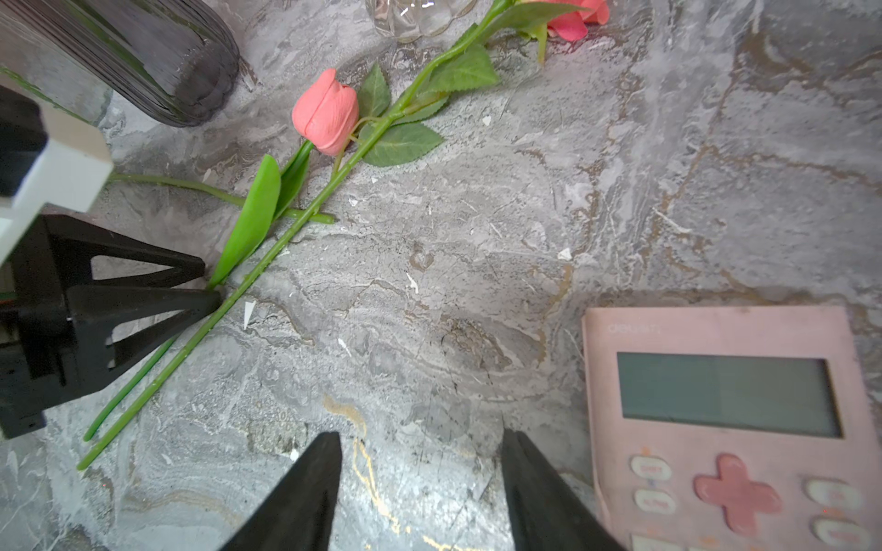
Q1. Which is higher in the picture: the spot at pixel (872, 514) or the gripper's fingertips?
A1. The gripper's fingertips are higher in the picture.

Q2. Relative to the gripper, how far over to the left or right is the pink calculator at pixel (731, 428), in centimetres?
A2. From here, 10.8 cm right.

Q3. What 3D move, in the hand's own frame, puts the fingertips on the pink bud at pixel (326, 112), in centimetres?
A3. The gripper should go 6.2 cm left, 8.5 cm up and 14.9 cm forward.

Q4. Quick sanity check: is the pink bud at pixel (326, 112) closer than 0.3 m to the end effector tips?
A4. Yes.

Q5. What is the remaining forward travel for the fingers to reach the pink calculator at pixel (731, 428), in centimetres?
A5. Close to 1.3 cm.

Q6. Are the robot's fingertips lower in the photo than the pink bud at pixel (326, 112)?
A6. Yes.

